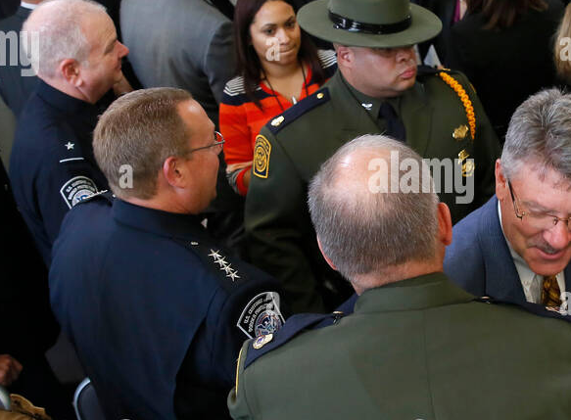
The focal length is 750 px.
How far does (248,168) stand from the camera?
10.5 ft

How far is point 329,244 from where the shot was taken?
160cm

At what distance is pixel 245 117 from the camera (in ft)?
10.6

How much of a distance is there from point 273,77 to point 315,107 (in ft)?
2.52

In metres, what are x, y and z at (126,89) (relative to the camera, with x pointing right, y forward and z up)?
(-0.67, 3.48, 0.52)

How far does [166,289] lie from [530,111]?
3.47 ft

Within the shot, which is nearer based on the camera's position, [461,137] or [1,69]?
[461,137]

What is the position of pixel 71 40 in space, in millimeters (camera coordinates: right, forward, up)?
(-753, 2910, 609)

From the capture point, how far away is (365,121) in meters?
2.53

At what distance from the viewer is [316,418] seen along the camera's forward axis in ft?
4.59

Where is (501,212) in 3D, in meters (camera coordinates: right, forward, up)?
(0.58, 1.98, -0.01)

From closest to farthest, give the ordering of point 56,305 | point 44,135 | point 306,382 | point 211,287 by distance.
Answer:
1. point 306,382
2. point 211,287
3. point 56,305
4. point 44,135

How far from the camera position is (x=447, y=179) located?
263cm

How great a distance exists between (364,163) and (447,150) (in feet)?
3.40

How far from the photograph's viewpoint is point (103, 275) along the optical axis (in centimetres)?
214

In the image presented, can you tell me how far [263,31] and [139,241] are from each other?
138 cm

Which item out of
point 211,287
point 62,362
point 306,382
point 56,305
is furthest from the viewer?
point 62,362

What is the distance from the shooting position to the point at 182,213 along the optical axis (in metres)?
2.19

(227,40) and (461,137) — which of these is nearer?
(461,137)

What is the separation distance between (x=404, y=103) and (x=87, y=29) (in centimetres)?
119

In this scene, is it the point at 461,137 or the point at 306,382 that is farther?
the point at 461,137

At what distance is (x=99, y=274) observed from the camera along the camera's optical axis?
2.15 meters

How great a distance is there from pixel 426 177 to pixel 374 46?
2.82ft
